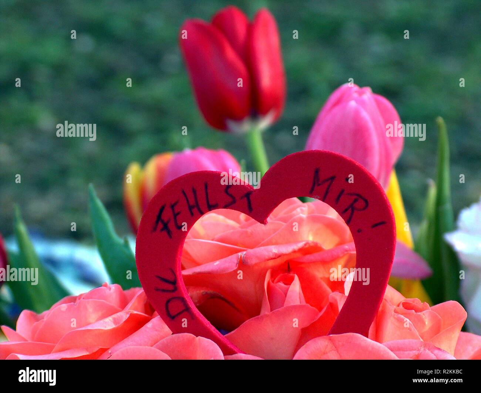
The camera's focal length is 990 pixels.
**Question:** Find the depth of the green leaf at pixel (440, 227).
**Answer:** Around 0.395 m.

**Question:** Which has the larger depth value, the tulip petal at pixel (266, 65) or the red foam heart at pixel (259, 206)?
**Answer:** The tulip petal.

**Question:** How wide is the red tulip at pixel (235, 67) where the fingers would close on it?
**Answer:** Around 0.043 m.

